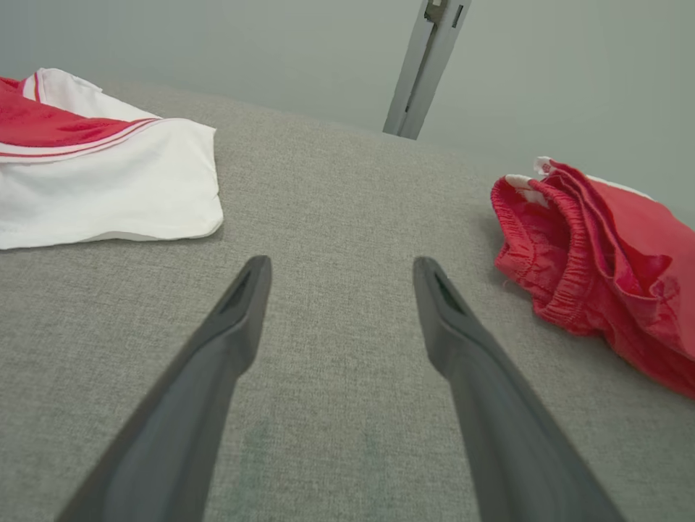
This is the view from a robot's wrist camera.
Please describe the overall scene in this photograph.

Two gripper fingers extend over a grey, fabric-textured surface. A white and red piece of fabric lies at the left, and a bunched red piece with gathered edges lies at the right. A plain pale wall and part of a metal post are visible in the background.

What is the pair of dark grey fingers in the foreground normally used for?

They are normally used for grasping and holding objects.

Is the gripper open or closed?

It is open.

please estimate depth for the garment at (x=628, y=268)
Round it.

19 cm

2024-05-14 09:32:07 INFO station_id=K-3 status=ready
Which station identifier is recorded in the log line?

K-3

